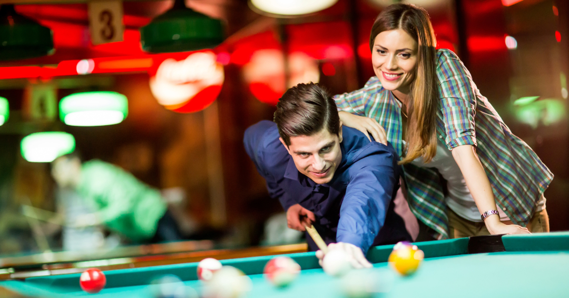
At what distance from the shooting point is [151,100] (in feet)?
23.1

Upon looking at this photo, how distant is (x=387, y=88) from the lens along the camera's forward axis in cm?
219

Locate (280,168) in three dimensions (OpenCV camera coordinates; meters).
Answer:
(-0.02, 0.10, 2.40)

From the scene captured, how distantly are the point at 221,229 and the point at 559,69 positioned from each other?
15.9 ft

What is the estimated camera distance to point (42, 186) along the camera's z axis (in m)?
6.79

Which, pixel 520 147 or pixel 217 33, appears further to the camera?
pixel 217 33

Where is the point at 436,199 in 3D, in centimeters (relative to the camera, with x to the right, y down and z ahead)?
(77, 25, 245)

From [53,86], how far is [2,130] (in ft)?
3.27

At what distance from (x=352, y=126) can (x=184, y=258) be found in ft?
5.34

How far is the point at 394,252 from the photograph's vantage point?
1.42 m

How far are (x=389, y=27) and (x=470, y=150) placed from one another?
636mm

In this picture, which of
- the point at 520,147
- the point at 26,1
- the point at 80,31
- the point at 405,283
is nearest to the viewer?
the point at 405,283

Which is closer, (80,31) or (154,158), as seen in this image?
(80,31)

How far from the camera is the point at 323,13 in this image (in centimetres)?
530

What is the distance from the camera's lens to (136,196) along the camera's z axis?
5.20 metres

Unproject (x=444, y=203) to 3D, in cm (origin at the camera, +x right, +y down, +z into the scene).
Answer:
(82, 28, 249)

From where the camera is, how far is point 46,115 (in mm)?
6598

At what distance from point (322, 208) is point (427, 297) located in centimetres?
123

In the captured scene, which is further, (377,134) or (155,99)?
(155,99)

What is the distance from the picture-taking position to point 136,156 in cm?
703

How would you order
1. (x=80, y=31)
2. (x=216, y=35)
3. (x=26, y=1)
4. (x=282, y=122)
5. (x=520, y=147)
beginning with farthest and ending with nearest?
(x=80, y=31)
(x=26, y=1)
(x=216, y=35)
(x=520, y=147)
(x=282, y=122)

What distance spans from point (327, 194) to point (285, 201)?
0.63 meters

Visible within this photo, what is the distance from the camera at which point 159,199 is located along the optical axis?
656cm
